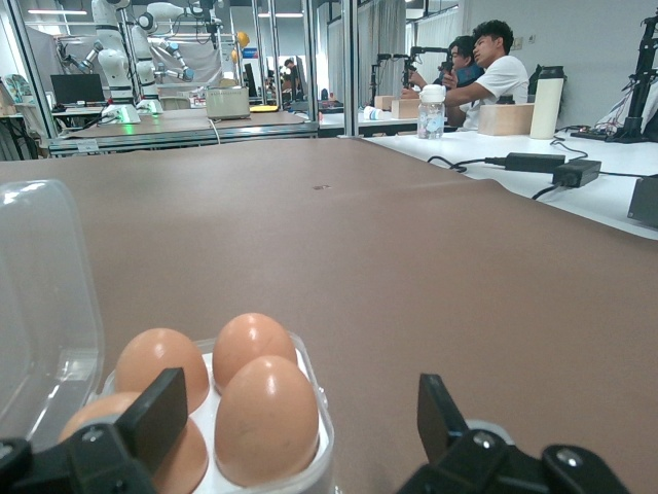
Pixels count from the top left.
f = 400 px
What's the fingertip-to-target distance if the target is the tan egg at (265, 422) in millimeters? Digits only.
26

